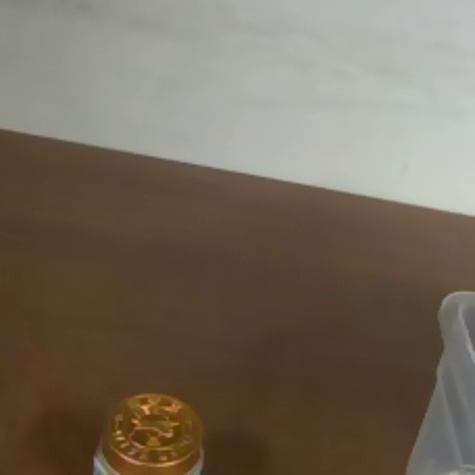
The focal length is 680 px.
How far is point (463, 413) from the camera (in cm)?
25.2
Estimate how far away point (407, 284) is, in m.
0.504
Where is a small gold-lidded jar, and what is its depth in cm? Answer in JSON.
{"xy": [151, 451], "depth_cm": 25.5}
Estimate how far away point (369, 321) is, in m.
0.450
